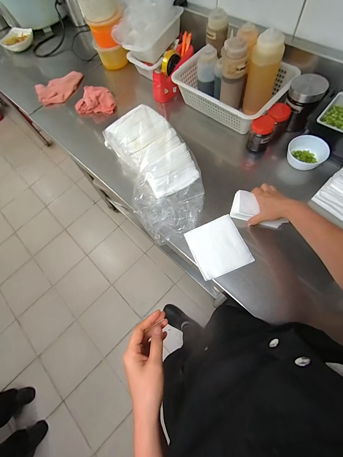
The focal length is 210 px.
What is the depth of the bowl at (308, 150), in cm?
63.2
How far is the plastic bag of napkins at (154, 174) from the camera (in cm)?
62.1
